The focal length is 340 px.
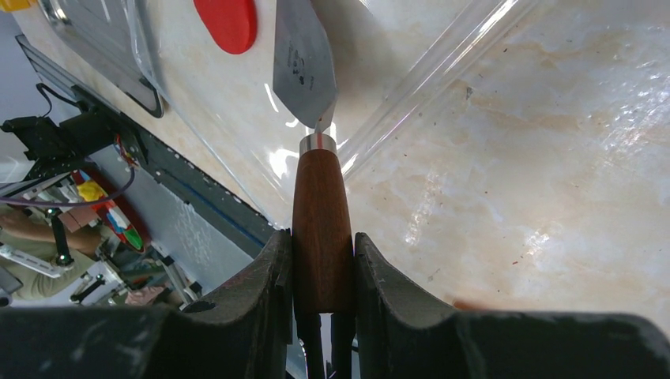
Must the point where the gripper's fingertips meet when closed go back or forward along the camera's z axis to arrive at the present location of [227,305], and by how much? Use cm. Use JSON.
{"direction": "back", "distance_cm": 7.6}

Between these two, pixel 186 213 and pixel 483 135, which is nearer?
pixel 483 135

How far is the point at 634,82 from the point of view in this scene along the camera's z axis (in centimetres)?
13.1

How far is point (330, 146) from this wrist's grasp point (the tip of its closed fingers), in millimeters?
48

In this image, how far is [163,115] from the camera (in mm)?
414

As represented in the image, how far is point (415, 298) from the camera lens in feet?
0.26

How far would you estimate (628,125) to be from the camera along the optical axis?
0.14m

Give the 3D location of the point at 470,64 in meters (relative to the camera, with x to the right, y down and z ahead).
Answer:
(0.066, -0.062, 0.165)

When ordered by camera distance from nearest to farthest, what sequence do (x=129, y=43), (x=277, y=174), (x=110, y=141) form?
(x=277, y=174), (x=129, y=43), (x=110, y=141)

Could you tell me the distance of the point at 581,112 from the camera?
147mm

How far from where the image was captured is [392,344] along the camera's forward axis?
2.11 inches

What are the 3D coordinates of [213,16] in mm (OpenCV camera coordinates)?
(-92, -133, 255)

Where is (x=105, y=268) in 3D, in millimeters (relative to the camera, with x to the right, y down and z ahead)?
(-1808, 600, 2660)

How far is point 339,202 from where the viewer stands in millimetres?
147

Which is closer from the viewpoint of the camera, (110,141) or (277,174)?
(277,174)

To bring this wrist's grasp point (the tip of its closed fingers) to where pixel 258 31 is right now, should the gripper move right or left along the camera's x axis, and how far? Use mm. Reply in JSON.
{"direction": "left", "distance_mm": 50}

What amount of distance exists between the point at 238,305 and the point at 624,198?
176 mm

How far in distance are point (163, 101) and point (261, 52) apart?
21.4cm

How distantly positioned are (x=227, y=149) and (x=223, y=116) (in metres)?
0.05

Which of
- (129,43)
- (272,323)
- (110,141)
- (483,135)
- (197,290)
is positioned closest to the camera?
(272,323)

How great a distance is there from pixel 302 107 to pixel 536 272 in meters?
0.18

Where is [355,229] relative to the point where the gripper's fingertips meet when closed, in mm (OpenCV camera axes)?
(22, 13, 160)

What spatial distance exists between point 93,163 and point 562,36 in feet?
3.25

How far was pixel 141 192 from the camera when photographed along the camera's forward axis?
721 mm

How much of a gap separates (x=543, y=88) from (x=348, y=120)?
0.12 metres

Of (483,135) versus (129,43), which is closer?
(483,135)

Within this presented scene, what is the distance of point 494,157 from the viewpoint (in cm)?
18.5
